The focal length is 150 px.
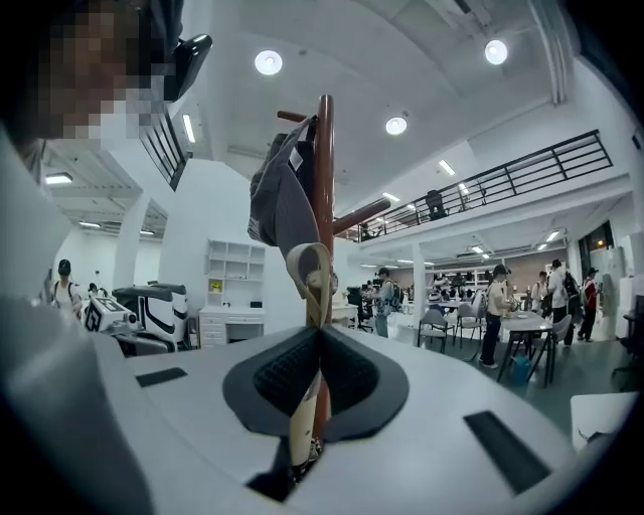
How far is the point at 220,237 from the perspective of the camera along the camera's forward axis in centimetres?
227.3

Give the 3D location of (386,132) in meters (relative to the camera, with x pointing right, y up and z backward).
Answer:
(1.588, 3.014, -3.008)

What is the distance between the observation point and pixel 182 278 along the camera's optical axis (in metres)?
1.908

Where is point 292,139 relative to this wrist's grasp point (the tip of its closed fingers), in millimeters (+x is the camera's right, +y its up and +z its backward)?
(-28, 187, -45)

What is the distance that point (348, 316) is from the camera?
114.96 inches

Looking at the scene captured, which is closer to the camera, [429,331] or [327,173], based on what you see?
[327,173]

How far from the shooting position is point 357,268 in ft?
16.532

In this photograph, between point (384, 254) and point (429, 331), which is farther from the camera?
point (384, 254)

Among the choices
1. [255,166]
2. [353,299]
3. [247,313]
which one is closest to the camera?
[247,313]

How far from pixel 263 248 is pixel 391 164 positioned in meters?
4.269

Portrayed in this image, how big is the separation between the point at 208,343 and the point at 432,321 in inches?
140.43

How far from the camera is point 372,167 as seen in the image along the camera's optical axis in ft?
13.874

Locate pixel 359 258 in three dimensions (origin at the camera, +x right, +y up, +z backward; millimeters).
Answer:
(1268, -133, -5109)

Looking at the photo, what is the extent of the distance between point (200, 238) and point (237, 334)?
166.5 centimetres

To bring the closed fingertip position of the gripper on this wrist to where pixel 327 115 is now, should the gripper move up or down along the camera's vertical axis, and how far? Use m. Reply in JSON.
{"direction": "up", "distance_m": 0.283}

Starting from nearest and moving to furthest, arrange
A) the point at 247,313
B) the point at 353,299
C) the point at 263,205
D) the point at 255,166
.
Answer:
the point at 263,205, the point at 247,313, the point at 353,299, the point at 255,166

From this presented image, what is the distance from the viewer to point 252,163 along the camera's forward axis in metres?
4.469

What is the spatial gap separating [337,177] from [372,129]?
81.52 inches

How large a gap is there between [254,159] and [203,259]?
3902mm

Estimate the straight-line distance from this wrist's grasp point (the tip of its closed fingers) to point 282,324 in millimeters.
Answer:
2871

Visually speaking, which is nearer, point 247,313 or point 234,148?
point 247,313

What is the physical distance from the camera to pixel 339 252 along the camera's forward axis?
3.399m

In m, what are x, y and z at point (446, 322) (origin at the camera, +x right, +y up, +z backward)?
(2.071, -1.146, -2.013)

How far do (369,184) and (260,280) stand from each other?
4697 mm

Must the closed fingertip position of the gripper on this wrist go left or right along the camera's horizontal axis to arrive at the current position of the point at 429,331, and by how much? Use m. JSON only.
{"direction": "right", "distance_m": 1.829}

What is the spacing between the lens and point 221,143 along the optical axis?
336.9cm

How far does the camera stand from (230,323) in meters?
1.919
